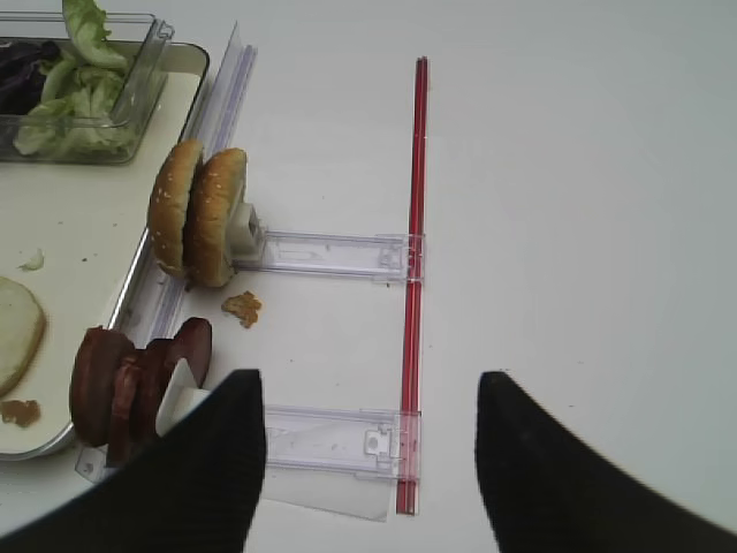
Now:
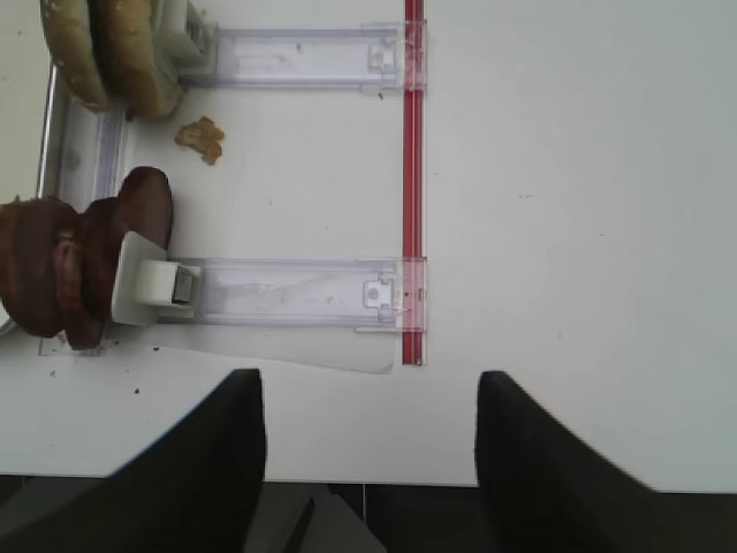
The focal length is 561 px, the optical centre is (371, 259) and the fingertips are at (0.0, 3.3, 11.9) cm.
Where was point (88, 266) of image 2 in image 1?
[141, 386]
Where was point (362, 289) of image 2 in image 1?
[363, 438]
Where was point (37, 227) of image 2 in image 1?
[109, 350]
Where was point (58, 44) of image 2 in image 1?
[160, 220]
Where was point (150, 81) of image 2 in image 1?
[218, 253]
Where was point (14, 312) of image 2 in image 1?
[76, 414]
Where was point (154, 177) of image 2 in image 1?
[206, 326]
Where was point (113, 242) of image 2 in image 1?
[167, 367]
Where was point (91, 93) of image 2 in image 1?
[173, 258]
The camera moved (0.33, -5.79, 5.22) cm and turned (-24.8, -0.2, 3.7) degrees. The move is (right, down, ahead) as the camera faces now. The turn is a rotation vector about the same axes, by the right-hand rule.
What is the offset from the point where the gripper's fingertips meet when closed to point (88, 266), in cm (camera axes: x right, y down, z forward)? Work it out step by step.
Match in image 1: (141, 386)
Lens distortion: small
Corrected for the turn = (141, 386) rotated by (24.8, 0.2, -3.7) degrees = (146, 154)
Shift in y = 154 - 266 = -112 px
Pixels from centre = 154 - 259 = -105 px
Depth = (focal length * move down - pixels from centre * move ahead) / shift = (561 * (-5.79) - (-105) * 5.22) / (-112) = (-3248.19 - (-548.1)) / (-112) = -2700.09 / (-112) = 24.1 cm
Right of the camera = (x - centre x) * depth / focal length = (88 - 371) * 24.1 / 561 = -12.2 cm
Down from the camera = (y - centre y) * depth / focal length = (266 - 259) * 24.1 / 561 = 0.3 cm
From the fingertips = (right, down, depth) - fingertips = (-12.2, 0.3, 24.1) - (0.0, 3.3, 11.9) = (-12.2, -3.0, 12.2) cm
Would the fingertips close on that exact spot? no
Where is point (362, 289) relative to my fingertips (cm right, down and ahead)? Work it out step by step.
Match in image 1: (363, 438)
Lens distortion: small
Corrected for the turn = (363, 438) rotated by (24.8, 0.2, -3.7) degrees = (369, 189)
Shift in y = 189 - 289 = -100 px
Pixels from centre = 189 - 259 = -70 px
Depth = (focal length * move down - pixels from centre * move ahead) / shift = (561 * (-5.79) - (-70) * 5.22) / (-100) = (-3248.19 - (-365.4)) / (-100) = -2882.79 / (-100) = 28.8 cm
Right of the camera = (x - centre x) * depth / focal length = (362 - 371) * 28.8 / 561 = -0.5 cm
Down from the camera = (y - centre y) * depth / focal length = (289 - 259) * 28.8 / 561 = 1.5 cm
From the fingertips = (right, down, depth) - fingertips = (-0.5, 1.5, 28.8) - (0.0, 3.3, 11.9) = (-0.5, -1.8, 16.9) cm
Would the fingertips close on that exact spot? no
